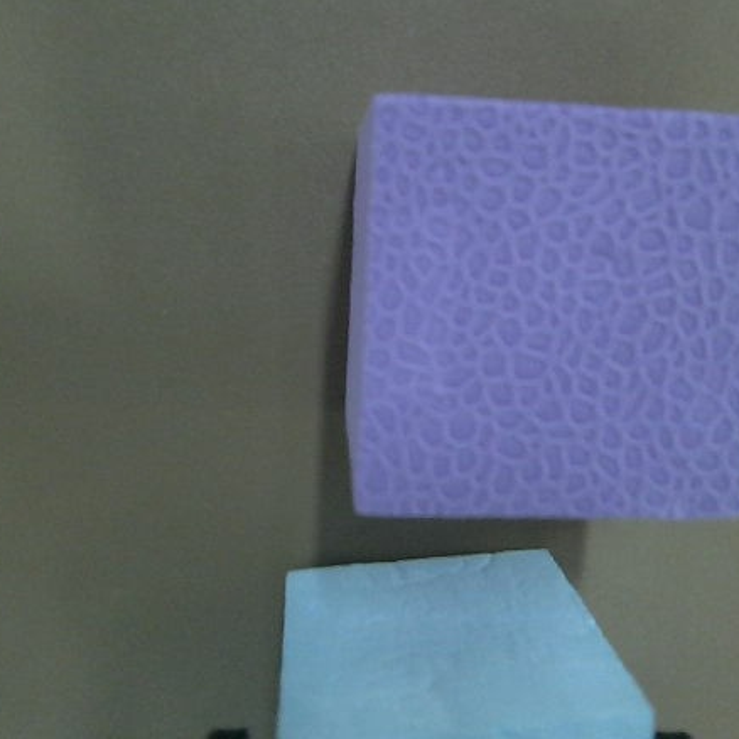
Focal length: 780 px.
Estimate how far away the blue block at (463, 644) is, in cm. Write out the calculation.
Actual size: about 6.0 cm
Opposite edges: (282, 644), (609, 644)
Size in the image = 609 - 282 = 327 px
Depth = focal length * actual size / size in the image = 780 * 6.0 / 327 = 14.3 cm
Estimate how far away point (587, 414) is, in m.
0.115
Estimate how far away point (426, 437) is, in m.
0.114
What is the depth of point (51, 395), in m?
0.169
